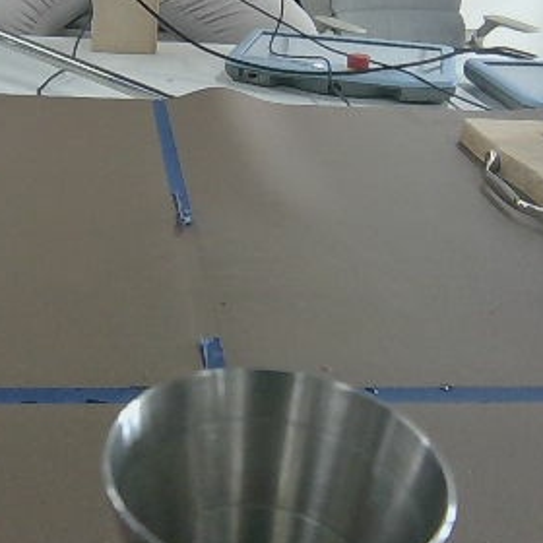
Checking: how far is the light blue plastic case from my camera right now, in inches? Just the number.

44.8

